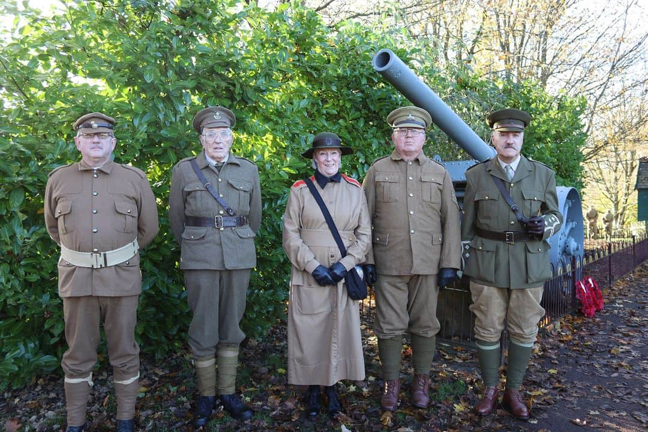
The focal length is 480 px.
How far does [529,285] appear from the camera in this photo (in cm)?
337

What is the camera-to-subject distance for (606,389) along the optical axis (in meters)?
4.10

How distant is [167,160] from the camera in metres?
3.84

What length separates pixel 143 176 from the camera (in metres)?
3.24

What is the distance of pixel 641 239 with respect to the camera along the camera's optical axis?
441 inches

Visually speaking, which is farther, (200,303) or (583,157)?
(583,157)

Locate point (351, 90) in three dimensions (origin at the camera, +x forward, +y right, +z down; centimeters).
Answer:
(564, 33, -148)

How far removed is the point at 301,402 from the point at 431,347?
1100mm

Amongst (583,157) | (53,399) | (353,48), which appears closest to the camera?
(53,399)

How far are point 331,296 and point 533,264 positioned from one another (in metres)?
1.43

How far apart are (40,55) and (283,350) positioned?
3.33 metres

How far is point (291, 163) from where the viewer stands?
4363mm

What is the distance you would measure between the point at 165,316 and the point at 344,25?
12.6 feet

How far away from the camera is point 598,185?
1117 inches

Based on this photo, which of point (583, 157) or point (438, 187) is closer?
point (438, 187)

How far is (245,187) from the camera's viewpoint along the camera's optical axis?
3.36 meters

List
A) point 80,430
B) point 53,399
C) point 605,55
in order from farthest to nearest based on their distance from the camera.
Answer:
point 605,55 > point 53,399 > point 80,430

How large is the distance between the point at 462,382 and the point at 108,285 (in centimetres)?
293

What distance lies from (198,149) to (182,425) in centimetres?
210

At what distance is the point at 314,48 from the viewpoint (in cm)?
530

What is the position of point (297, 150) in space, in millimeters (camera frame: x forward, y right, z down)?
(4656, -253, -638)

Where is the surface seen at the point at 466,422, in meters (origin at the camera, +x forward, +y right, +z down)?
(3.42, 1.02, 1.47)

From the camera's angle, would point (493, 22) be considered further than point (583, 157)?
Yes
